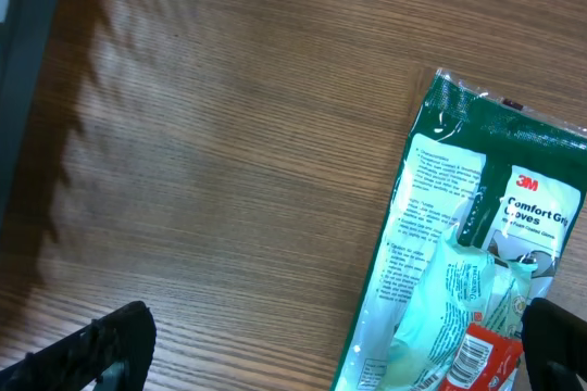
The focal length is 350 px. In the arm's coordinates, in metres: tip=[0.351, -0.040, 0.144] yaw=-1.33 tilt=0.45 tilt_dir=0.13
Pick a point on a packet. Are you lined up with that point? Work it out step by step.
Packet: pixel (476, 131)
Where the gripper would land: (325, 242)
Gap right in the image ≈ 0.104 m
Gap up in the image ≈ 0.079 m
Image right, in the arm's axes = (cos(yaw), sin(yaw)) = (cos(-1.33), sin(-1.33)) = (0.238, -0.971)
Image up, in the arm's axes = (-sin(yaw), cos(yaw)) = (0.971, 0.238)
Move = gap right * image right + gap up * image up = 0.104 * (0.238, -0.971) + 0.079 * (0.971, 0.238) = (0.101, -0.082) m
Goal = tip + move = (0.351, -0.040) + (0.101, -0.082) = (0.452, -0.122) m
Length of the move = sqrt(0.101^2 + (-0.082)^2) = 0.130 m
Lined up (within 0.02 m)? 0.130 >= 0.02, so no
